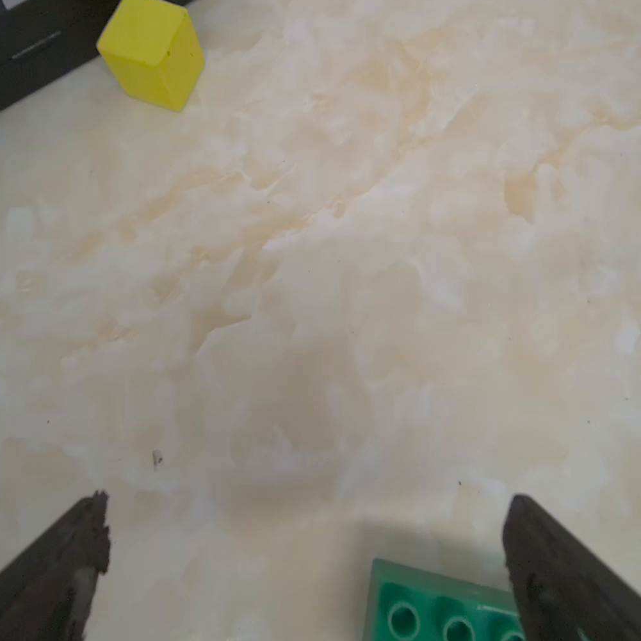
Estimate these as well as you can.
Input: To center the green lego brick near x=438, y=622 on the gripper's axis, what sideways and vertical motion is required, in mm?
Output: 38 millimeters to the right, then 52 millimeters down
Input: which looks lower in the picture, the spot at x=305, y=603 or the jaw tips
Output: the spot at x=305, y=603
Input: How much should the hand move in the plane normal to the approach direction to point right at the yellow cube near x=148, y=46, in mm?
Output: 64 millimeters to the left, then 88 millimeters up
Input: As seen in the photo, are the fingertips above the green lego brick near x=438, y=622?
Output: yes
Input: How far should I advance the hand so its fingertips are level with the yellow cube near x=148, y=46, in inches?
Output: 5.2 inches
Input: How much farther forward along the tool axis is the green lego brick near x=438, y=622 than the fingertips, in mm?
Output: 7 millimeters
